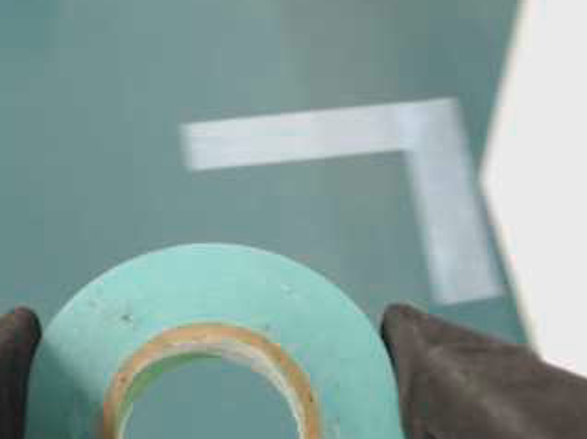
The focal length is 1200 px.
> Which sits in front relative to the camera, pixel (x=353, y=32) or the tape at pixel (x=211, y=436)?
The tape at pixel (x=211, y=436).
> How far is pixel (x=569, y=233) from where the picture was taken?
Approx. 30.6 cm.
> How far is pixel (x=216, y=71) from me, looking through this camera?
Approx. 39.8 cm.
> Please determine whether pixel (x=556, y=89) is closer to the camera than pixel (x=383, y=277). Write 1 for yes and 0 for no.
1
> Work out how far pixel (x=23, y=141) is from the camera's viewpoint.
Approx. 37.9 cm.
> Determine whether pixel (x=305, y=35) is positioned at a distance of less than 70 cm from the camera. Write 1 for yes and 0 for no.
1
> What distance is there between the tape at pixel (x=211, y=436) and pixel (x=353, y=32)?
Approx. 15.1 cm.
